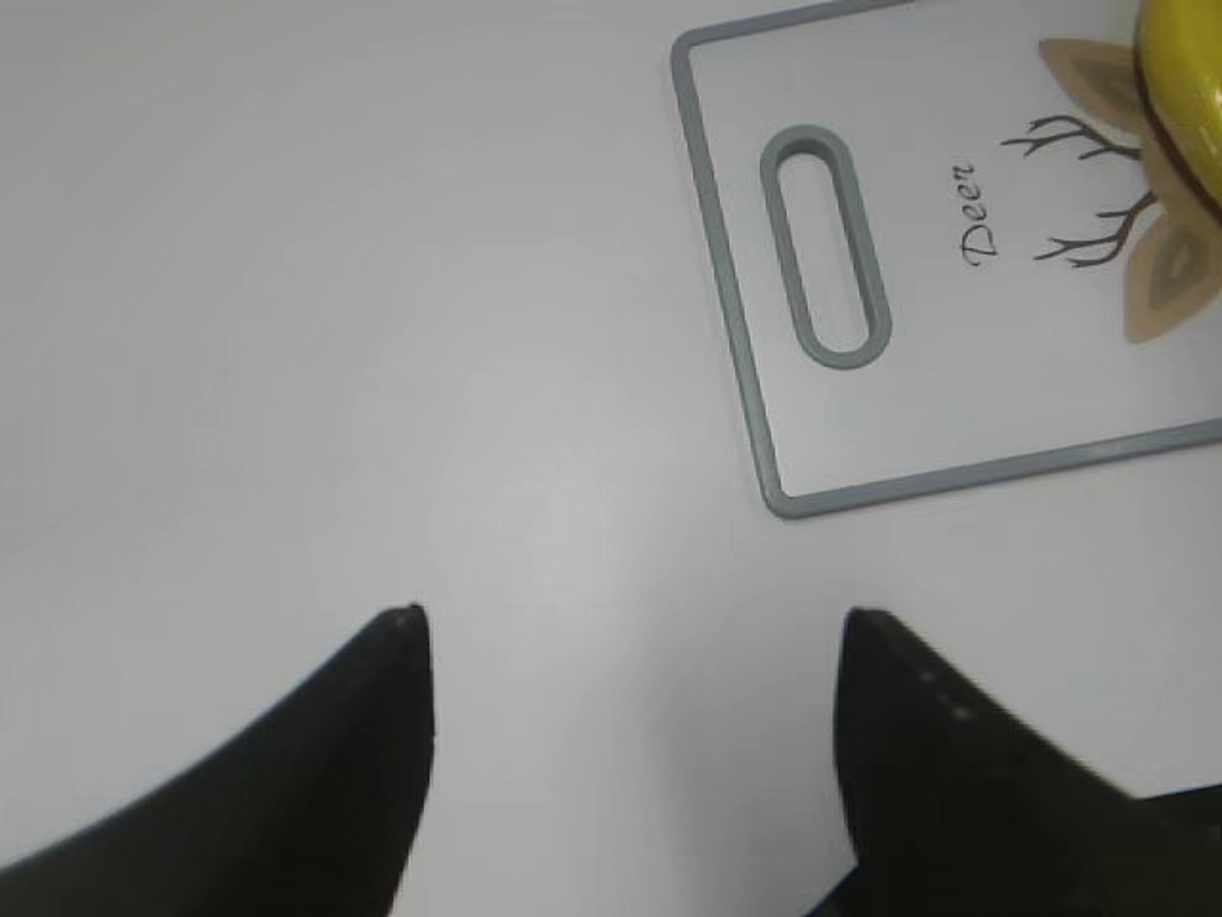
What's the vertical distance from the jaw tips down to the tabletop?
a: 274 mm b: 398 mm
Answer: a
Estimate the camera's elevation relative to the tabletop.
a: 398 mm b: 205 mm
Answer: a
